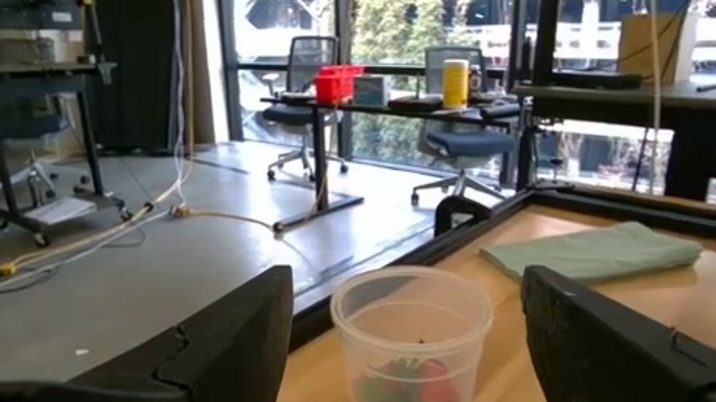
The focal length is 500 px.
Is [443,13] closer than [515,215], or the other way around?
[515,215]

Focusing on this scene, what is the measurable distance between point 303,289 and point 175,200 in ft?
5.53

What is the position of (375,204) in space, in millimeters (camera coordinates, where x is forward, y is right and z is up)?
(3367, 115, -27)

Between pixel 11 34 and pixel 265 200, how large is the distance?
1.73m

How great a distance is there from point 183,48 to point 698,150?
4563 millimetres

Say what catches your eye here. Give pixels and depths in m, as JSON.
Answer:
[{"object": "cup", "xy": [410, 351], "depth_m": 0.286}]

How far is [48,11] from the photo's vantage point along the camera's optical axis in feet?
8.99

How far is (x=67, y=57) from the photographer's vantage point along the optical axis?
2.99 meters

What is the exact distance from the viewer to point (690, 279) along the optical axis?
544mm

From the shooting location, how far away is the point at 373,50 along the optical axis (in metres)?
3.89

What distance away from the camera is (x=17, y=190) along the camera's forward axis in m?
3.27

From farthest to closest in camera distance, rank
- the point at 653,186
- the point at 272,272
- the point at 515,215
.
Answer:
the point at 653,186
the point at 515,215
the point at 272,272

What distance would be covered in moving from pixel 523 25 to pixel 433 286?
3.35 m

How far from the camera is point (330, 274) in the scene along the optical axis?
2414 millimetres

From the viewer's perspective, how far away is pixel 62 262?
260.3 centimetres

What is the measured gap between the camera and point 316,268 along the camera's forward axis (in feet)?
8.11

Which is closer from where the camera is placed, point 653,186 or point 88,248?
point 653,186

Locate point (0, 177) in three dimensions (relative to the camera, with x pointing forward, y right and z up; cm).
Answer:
(298.8, -213.1, 14.2)
